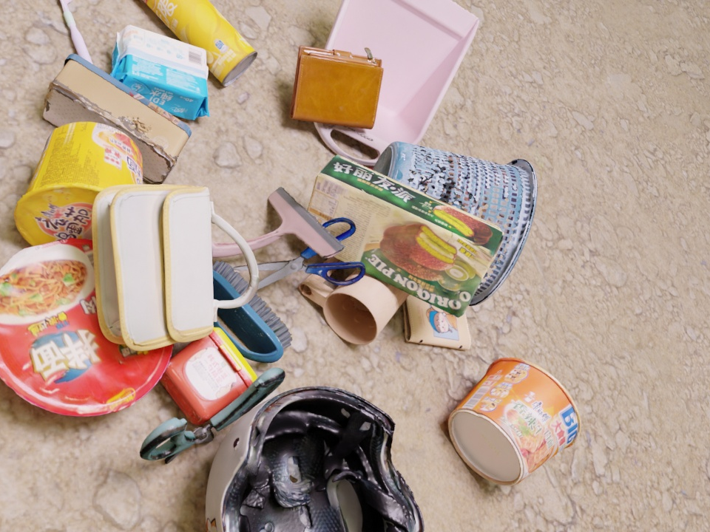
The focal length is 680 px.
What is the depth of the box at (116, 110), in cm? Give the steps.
Edges: (52, 81), (177, 160)
Real span across the line of sight ≈ 18.0 cm
Span in pixels = √((177 − 52)² + (160 − 81)²) = 148 px
Distance = focal length × real span ÷ span in pixels = 680 × 18.0 ÷ 148 = 82.7 cm
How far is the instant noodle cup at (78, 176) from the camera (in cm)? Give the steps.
Edges: (30, 182), (143, 182)
Real span across the line of sight ≈ 12.6 cm
Span in pixels = 143 − 30 = 113 px
Distance = focal length × real span ÷ span in pixels = 680 × 12.6 ÷ 113 = 75.8 cm
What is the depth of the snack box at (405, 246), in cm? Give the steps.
Edges: (311, 192), (486, 273)
Real span across the line of sight ≈ 24.7 cm
Span in pixels = √((486 − 311)² + (273 − 192)²) = 193 px
Distance = focal length × real span ÷ span in pixels = 680 × 24.7 ÷ 193 = 87.0 cm
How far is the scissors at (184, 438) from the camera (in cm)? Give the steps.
Edges: (139, 455), (283, 380)
Real span across the line of sight ≈ 16.5 cm
Span in pixels = √((283 − 139)² + (455 − 380)²) = 162 px
Distance = focal length × real span ÷ span in pixels = 680 × 16.5 ÷ 162 = 69.3 cm
